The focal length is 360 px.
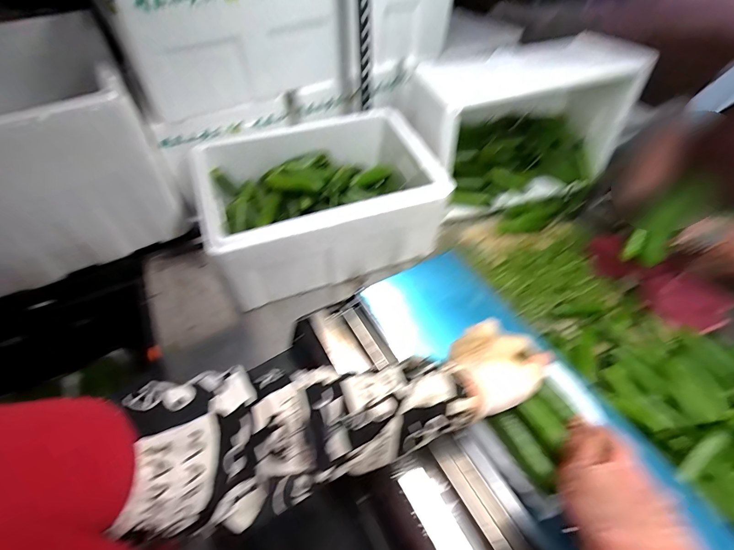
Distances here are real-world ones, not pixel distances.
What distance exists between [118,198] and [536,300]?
0.934m

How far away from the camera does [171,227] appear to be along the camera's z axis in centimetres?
85.6

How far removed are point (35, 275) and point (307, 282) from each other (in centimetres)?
54.5

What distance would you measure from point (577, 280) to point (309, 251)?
621 millimetres

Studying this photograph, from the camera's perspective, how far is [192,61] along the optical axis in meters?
0.709

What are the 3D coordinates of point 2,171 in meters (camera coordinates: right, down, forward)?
(-0.611, -0.175, 0.596)

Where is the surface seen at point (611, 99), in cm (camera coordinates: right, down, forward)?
(55.7, -40.0, 81.0)

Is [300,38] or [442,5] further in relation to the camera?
[442,5]

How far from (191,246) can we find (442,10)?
823 millimetres

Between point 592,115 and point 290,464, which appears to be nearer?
point 290,464

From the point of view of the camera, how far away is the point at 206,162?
74.3cm

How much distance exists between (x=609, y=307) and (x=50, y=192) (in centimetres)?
114.2

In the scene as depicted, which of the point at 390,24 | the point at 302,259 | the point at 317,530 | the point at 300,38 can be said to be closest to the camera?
the point at 317,530

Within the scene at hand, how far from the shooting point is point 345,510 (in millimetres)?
395

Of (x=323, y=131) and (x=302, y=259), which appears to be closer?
(x=302, y=259)

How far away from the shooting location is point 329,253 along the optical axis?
0.670 meters

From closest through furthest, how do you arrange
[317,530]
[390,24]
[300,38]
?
[317,530] < [300,38] < [390,24]

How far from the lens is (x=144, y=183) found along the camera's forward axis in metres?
0.720

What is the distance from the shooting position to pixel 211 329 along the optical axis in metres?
0.718

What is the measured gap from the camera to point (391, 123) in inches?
29.06

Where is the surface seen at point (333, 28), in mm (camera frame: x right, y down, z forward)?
(-72, -523, 751)

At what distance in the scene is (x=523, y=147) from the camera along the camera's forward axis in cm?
86.9

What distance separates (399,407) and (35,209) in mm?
781
